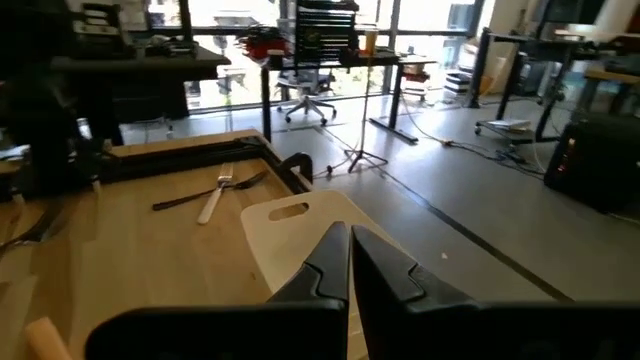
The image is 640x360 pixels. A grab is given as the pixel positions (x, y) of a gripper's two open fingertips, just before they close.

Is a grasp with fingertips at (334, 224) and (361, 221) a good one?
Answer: Yes

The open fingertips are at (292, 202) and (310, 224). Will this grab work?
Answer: Yes

